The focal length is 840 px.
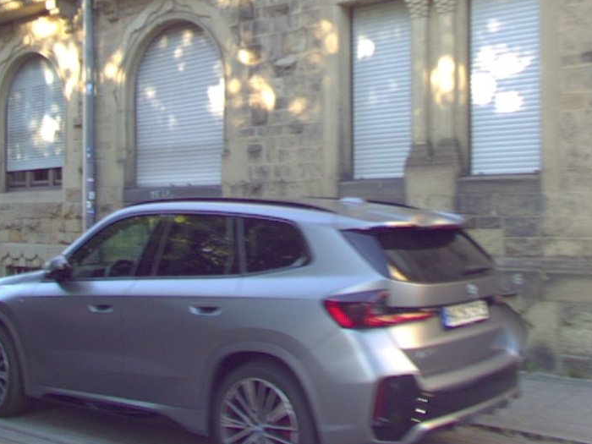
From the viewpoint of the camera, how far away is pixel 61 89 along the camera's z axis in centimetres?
1215

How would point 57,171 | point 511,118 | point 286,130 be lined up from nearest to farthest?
point 511,118 → point 286,130 → point 57,171

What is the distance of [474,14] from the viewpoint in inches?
331

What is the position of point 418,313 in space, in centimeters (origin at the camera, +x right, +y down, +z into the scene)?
(63, 46, 445)

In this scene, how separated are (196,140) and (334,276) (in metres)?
6.51

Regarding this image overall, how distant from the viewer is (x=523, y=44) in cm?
812

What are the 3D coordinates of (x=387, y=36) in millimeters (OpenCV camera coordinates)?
(960, -1915, 9014)

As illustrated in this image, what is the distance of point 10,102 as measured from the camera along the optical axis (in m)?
13.2

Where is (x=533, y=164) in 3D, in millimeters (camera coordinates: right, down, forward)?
(2201, -525, 8046)

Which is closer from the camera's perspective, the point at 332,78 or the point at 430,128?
the point at 430,128

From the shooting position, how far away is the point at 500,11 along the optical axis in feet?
27.1

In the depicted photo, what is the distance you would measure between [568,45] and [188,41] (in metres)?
5.02

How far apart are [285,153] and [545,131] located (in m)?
2.88

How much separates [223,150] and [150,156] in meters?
1.37

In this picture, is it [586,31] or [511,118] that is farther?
[511,118]

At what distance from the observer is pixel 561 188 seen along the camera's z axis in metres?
7.65

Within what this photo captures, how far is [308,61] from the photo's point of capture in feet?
30.7

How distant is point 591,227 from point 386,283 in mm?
3788

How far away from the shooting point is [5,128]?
13340 mm

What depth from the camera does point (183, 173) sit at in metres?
10.8

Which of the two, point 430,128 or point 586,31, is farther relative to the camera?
point 430,128

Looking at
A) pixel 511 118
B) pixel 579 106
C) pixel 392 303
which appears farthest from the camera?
pixel 511 118

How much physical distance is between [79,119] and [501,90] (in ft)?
20.4
